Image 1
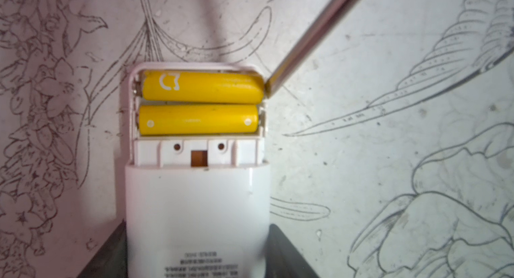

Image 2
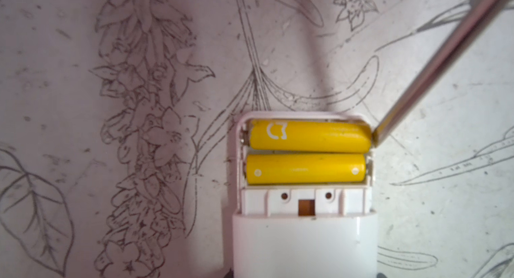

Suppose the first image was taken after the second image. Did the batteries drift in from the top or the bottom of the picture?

The bottom

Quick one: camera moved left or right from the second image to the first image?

Right

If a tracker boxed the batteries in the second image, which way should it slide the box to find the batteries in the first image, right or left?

Left

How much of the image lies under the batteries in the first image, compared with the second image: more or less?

More

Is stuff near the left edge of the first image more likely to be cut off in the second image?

No

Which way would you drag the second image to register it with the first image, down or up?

Up

